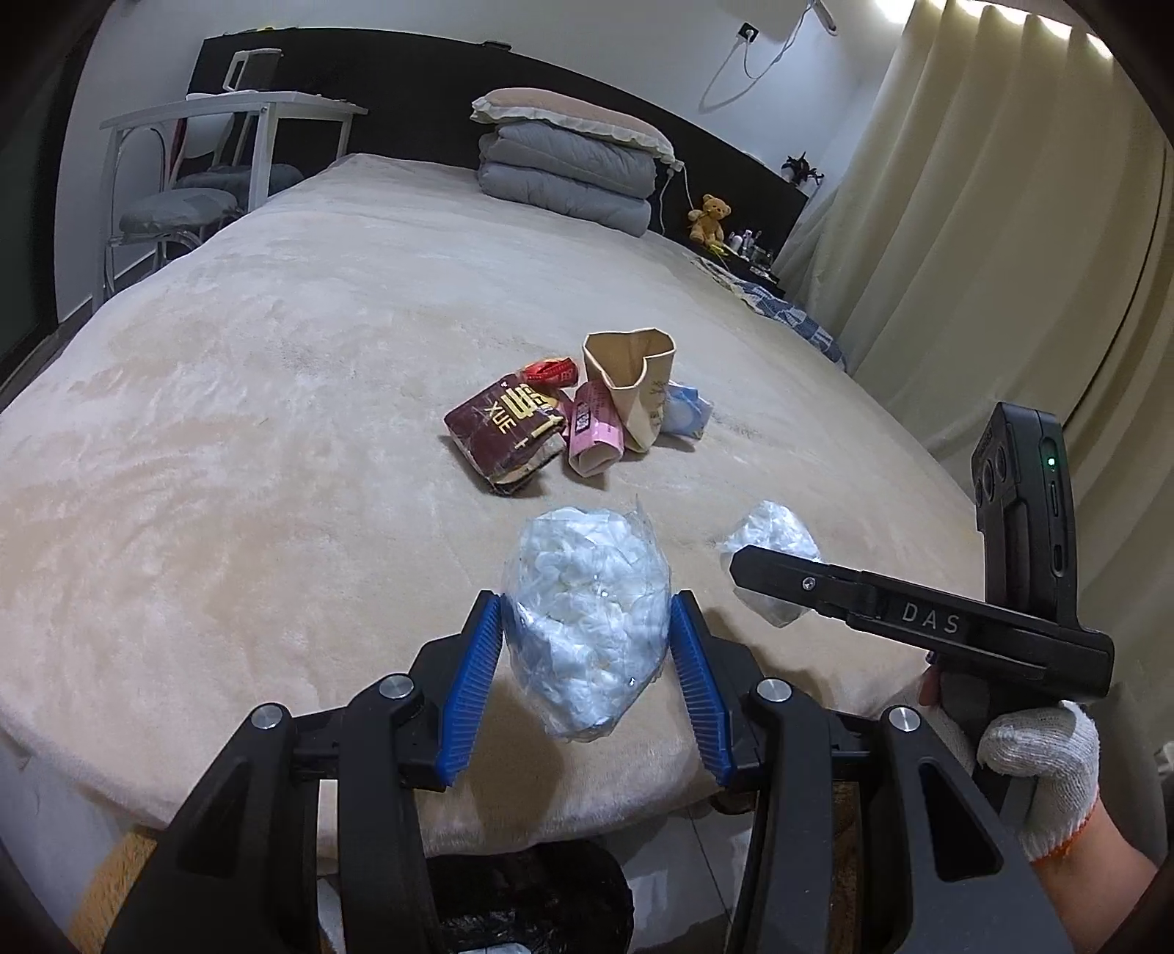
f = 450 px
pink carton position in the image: (595, 434)
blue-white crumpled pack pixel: (687, 412)
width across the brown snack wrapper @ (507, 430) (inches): 2
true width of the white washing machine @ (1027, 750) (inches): Not in this picture.
